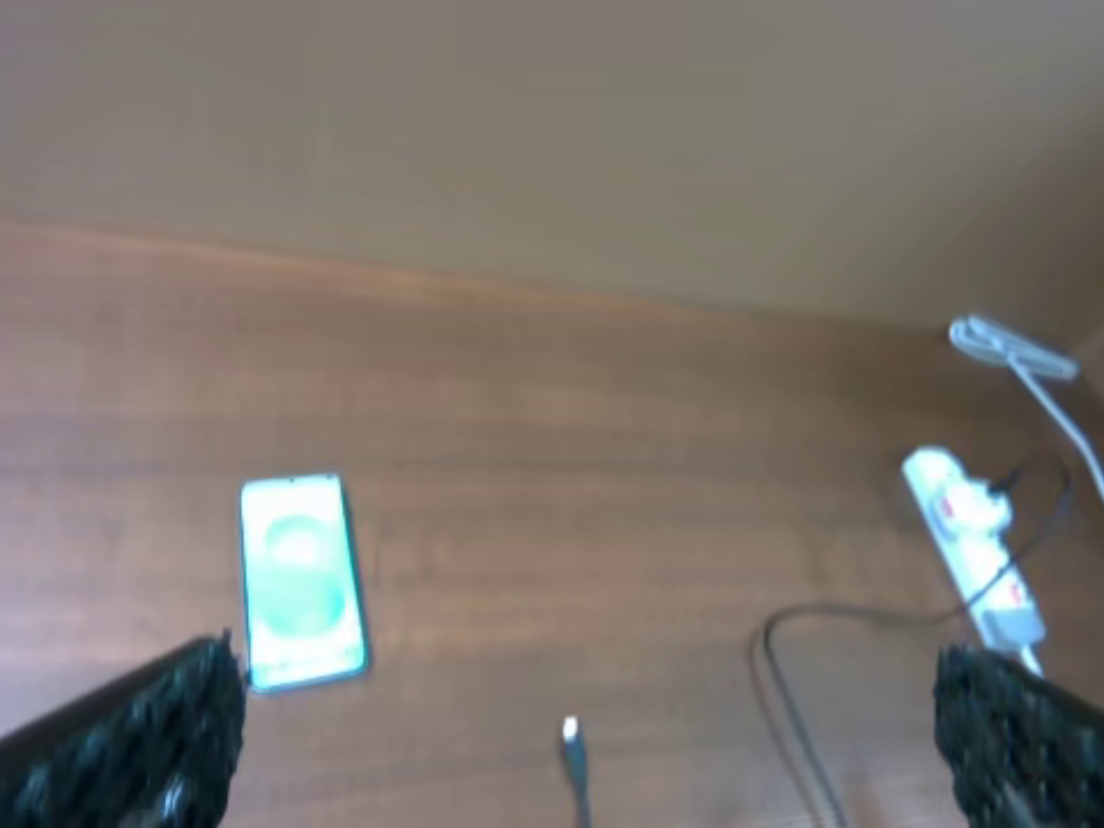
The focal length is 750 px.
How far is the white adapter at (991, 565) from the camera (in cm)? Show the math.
Real span ~ 20.7 cm
Edge pixels: (937, 447), (1029, 645)
Apparent span = sqrt((1029 - 937)**2 + (645 - 447)**2) = 218 px
Depth = focal length * real span / apparent span = 750 * 20.7 / 218 = 71.2 cm
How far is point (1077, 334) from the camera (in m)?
1.015
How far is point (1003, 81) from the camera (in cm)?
67.9
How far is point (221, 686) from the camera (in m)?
0.091
